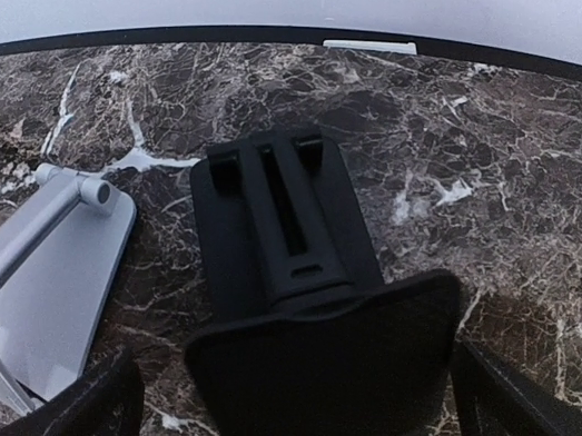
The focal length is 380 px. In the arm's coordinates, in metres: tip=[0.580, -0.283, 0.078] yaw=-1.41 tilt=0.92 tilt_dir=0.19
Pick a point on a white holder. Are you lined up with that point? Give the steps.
White holder: at (23, 303)
Where the gripper would land if lowered vertically: (299, 372)
Error right in the image: about -0.138 m
Error up in the image: about 0.018 m
Image right, in the arm's axes = (cos(yaw), sin(yaw)) = (cos(-1.41), sin(-1.41)) = (0.160, -0.987)
Image up, in the arm's axes = (-sin(yaw), cos(yaw)) = (0.987, 0.160)
Move = error right * image right + error up * image up = -0.138 * (0.160, -0.987) + 0.018 * (0.987, 0.160) = (-0.004, 0.139) m
New position = tip + move = (0.580, -0.283) + (-0.004, 0.139) = (0.576, -0.144) m
Length of the move = sqrt((-0.004)^2 + 0.139^2) = 0.139 m
Lined up (within 0.02 m)? 0.139 >= 0.02, so no
